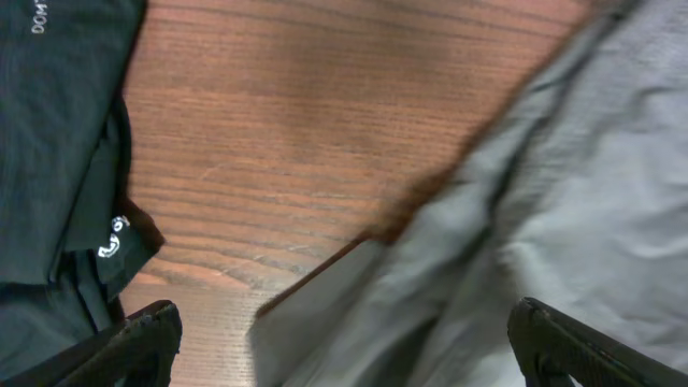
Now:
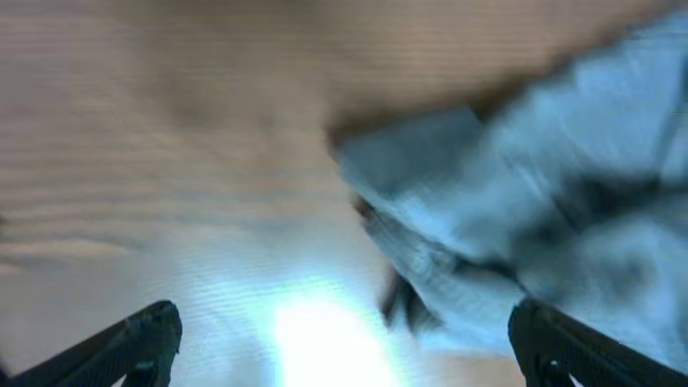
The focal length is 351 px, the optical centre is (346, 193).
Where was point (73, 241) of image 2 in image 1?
[210, 270]
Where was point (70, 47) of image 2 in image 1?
[245, 119]
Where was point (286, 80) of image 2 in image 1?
[408, 163]
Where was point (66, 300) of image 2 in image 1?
[193, 317]
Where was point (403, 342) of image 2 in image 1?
out of view
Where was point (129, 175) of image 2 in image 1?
[263, 224]
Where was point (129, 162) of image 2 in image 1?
[266, 214]
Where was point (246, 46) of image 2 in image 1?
[379, 131]
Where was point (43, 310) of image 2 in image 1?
hidden
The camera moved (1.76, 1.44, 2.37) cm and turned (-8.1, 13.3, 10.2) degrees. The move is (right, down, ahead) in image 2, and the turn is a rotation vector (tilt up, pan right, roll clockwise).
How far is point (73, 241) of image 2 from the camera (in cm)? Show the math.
In image 1: (210, 270)
Lens distortion: small
Corrected for the turn = (210, 270) rotated by (8.1, -13.3, -10.2) degrees = (125, 258)
Shift in x = 125 - 73 = 52 px
Pixels from centre = 125 - 346 = -221 px
Depth = (focal length · move right - pixels from centre · move ahead) / shift = (351 · 1.76 - (-221) · 2.37) / 52 = (617.76 - (-523.77)) / 52 = 1141.53 / 52 = 22.0 cm
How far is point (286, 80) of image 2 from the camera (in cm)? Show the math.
In image 1: (408, 163)
Lens distortion: small
Corrected for the turn = (408, 163) rotated by (8.1, -13.3, -10.2) degrees = (316, 109)
Shift in x = 316 - 286 = 30 px
Pixels from centre = 316 - 346 = -30 px
Depth = (focal length · move right - pixels from centre · move ahead) / shift = (351 · 1.76 - (-30) · 2.37) / 30 = (617.76 - (-71.1)) / 30 = 688.86 / 30 = 23.0 cm
